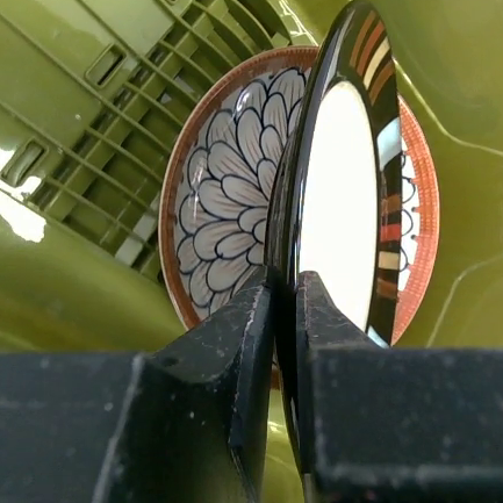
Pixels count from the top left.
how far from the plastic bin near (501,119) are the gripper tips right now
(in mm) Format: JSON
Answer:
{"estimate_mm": 206}
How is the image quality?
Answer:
Fairly clear, with some bright glare
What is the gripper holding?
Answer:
It is gripping the edge of a plate with a black rim and a white center.
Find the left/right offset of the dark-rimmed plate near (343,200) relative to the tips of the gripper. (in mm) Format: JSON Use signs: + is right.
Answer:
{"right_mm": 23}
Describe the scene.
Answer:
Dark gripper fingers hold a black-rimmed plate with a white center and colored stripes, seen at a steep angle. Behind it lies a round dish with a dark blue petal pattern and an orange-brown rim. Both are over a glossy green surface with a slotted grid at the upper left.
